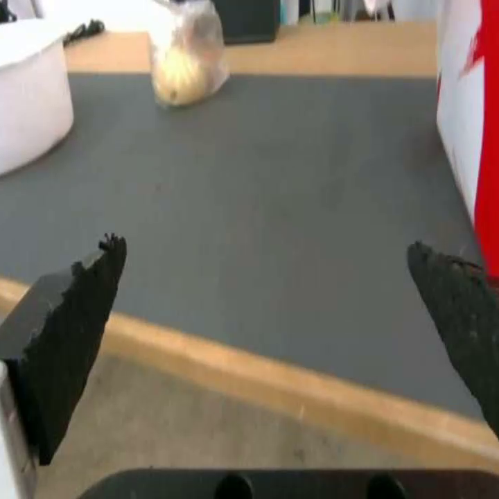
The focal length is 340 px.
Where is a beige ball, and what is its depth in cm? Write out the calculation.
Location: (178, 73)
Opposite edges: (152, 76), (206, 76)
Span in the image = 206 − 152 = 54 px
Physical span ≈ 7.8 cm
Distance = focal length × physical span ÷ span in the image = 340 × 7.8 ÷ 54 = 49.1 cm
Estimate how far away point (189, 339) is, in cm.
24.2
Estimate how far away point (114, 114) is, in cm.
52.3
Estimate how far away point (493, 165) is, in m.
0.203
